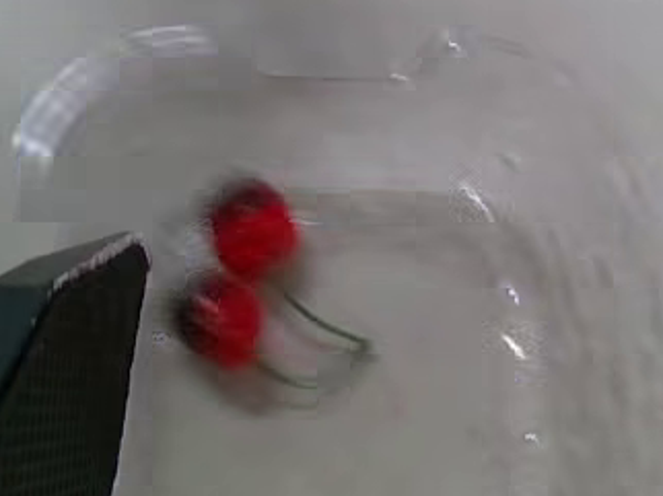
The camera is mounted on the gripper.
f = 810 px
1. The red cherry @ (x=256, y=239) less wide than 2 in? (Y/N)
Y
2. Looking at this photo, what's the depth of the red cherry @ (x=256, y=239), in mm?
~250 mm
